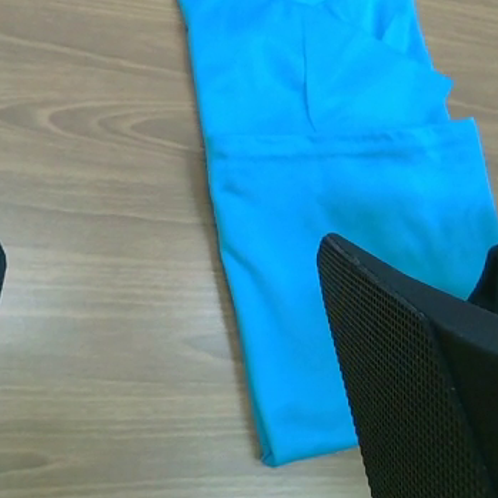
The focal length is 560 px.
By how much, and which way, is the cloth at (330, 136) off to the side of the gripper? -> 12.2 cm to the right
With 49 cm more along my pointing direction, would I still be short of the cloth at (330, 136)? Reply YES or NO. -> NO
